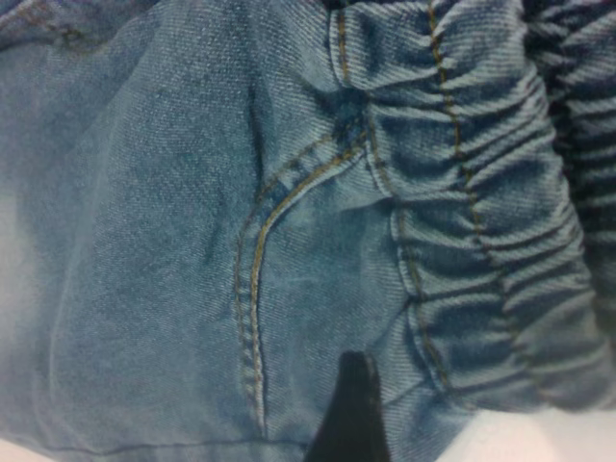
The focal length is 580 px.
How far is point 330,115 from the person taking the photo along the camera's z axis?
161 mm

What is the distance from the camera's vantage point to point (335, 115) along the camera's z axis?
161 mm

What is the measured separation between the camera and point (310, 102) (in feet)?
0.538
